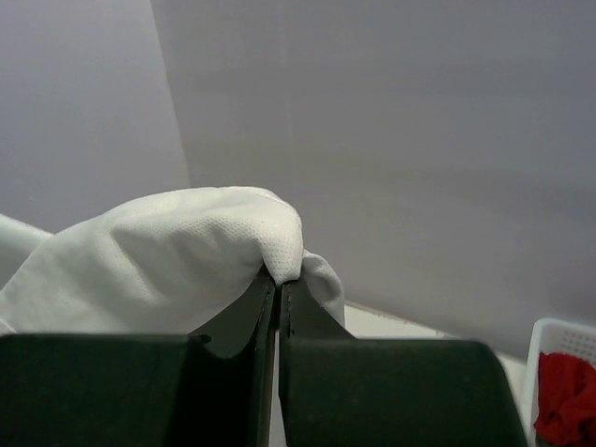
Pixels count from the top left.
From this vantage point, how far off is the surface at (52, 84)?
A. 0.128 metres
B. 0.232 metres
C. 0.764 metres
D. 0.421 metres
Answer: C
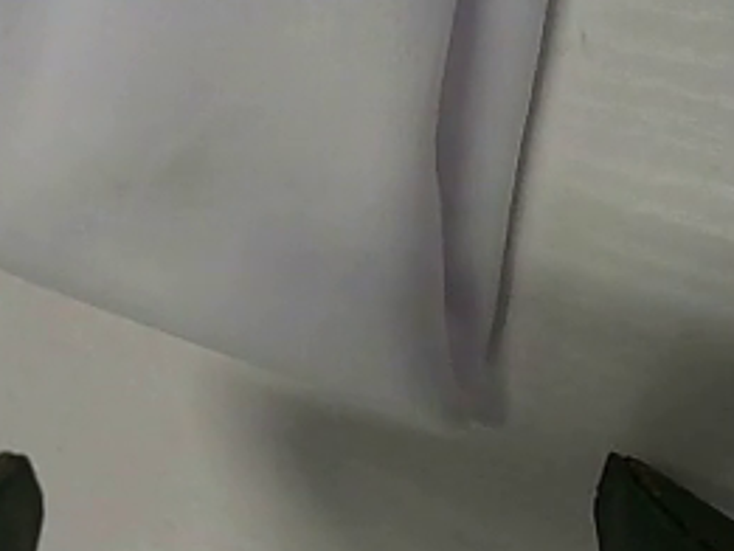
From this vantage point, how far off is the surface at (74, 349)?
A. 0.206 metres
B. 0.342 metres
C. 0.124 metres
D. 0.075 metres
Answer: A
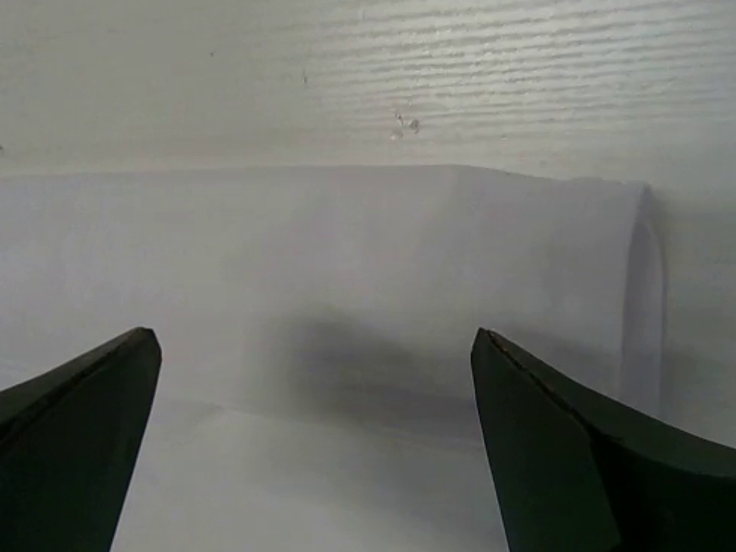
From this vantage point, how far off is the surface at (552, 60)?
A. 0.266 metres
B. 0.418 metres
C. 0.169 metres
Answer: C
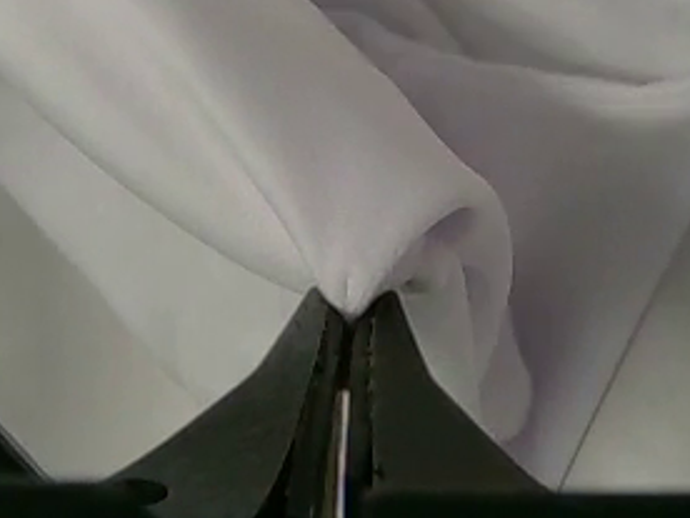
From this vantage point, how far off is the surface at (261, 421)?
A. 0.043 metres
B. 0.094 metres
Answer: B
